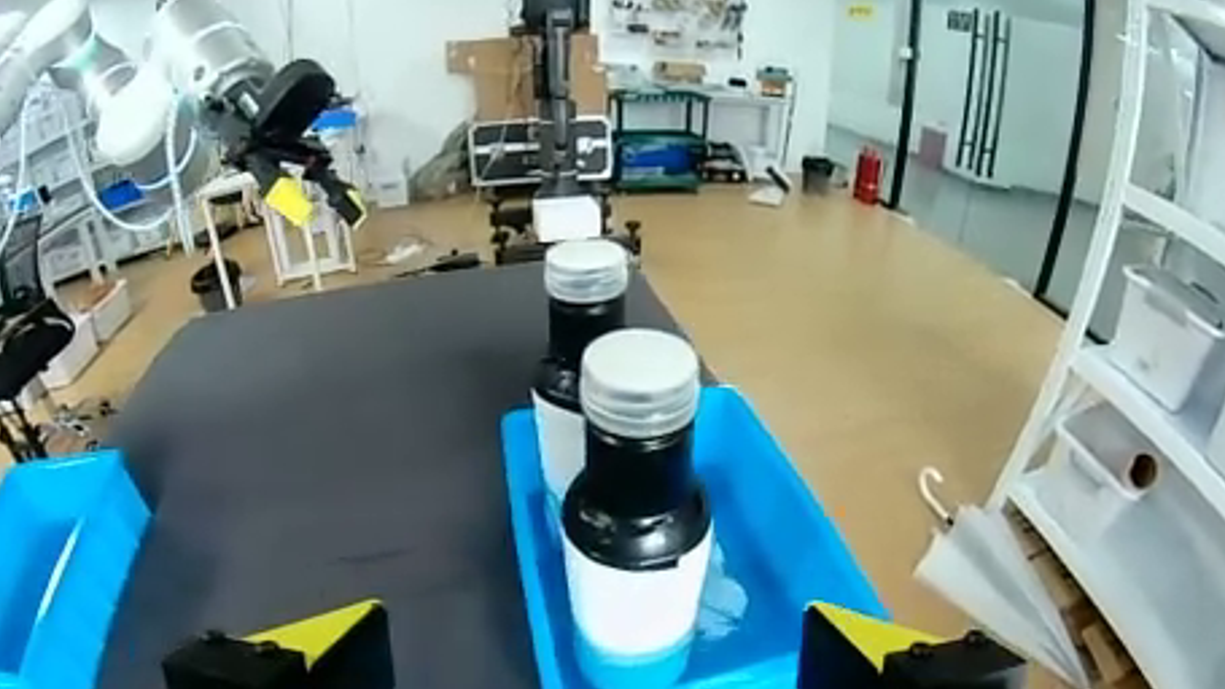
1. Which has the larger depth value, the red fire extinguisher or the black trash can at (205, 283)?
the red fire extinguisher
